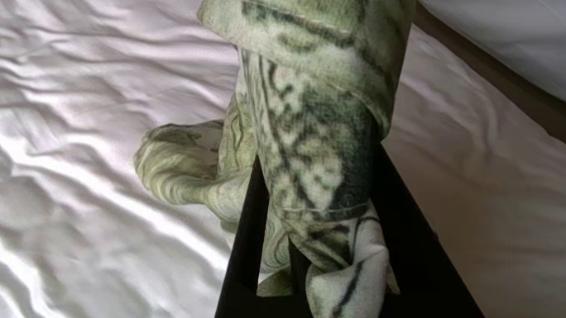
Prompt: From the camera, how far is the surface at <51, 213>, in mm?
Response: 456 mm or so.

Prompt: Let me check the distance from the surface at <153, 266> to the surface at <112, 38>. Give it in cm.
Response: About 27.5 cm, straight-line.

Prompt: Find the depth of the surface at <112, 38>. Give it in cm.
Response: 58.5 cm.

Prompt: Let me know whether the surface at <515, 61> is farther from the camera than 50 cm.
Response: Yes

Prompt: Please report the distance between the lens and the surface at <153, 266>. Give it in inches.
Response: That's 17.4 in.

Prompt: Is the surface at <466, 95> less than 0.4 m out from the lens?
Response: No

